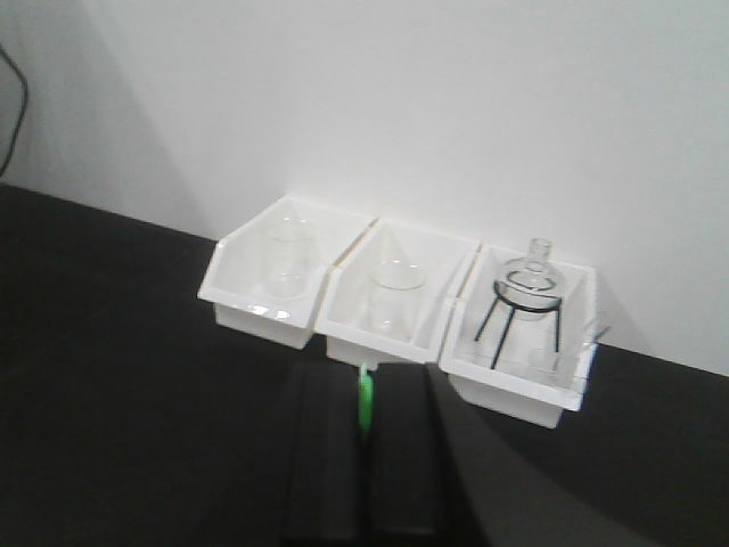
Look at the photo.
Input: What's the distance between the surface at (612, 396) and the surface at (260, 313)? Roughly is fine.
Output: 46cm or so.
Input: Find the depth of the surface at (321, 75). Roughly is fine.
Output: About 79cm from the camera.
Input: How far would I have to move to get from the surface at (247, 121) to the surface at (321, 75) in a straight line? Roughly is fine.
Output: My estimate is 15cm.
